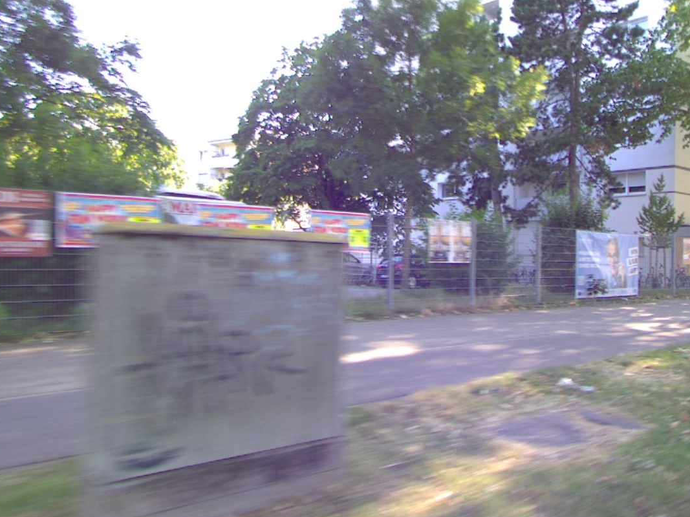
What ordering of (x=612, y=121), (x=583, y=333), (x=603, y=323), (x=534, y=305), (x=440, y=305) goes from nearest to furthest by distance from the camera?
(x=583, y=333) < (x=603, y=323) < (x=440, y=305) < (x=534, y=305) < (x=612, y=121)

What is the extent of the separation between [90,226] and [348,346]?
3897 millimetres

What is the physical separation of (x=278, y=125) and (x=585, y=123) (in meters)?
16.5

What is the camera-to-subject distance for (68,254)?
9.58m

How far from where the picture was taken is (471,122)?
14435 mm

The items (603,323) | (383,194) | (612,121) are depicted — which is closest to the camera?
(603,323)

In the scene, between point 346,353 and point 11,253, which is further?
point 11,253

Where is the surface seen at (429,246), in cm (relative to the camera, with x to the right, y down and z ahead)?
(173, -24, 1308)

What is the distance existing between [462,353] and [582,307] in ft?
25.7

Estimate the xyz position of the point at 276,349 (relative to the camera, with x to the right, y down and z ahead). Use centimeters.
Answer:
(-84, 109, 802)

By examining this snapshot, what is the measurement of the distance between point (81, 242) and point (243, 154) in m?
25.6

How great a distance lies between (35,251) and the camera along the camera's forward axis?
8.50 meters

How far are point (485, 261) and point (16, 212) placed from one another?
12.9 meters

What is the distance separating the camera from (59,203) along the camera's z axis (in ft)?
28.2

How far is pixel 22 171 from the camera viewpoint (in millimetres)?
9658

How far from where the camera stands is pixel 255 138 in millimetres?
35067

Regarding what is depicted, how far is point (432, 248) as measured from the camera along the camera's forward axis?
43.2 ft

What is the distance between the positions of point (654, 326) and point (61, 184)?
10.2m

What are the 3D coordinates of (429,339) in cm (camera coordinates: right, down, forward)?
(120, 111, 909)

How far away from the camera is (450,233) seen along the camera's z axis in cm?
1347

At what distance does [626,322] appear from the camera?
11.9 meters

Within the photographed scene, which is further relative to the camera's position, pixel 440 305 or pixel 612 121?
pixel 612 121

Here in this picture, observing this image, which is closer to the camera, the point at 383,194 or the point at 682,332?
the point at 682,332
